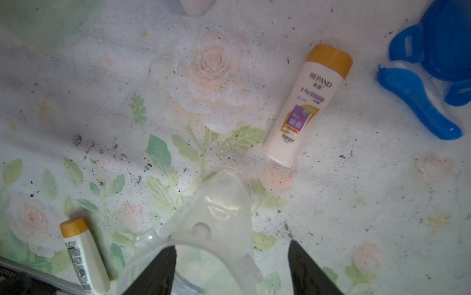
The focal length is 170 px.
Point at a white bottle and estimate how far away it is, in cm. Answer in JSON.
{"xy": [327, 65], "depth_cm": 16.7}
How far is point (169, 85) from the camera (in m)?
0.210
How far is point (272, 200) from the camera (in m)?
0.226
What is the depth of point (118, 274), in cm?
27.9
